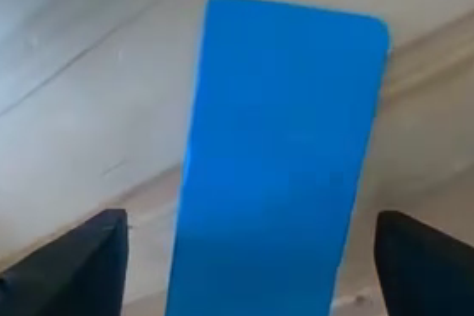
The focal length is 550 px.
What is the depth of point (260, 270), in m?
0.101
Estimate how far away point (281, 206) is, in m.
0.097
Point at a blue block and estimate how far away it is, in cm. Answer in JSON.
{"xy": [293, 58], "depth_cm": 8.8}
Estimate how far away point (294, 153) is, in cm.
9.3
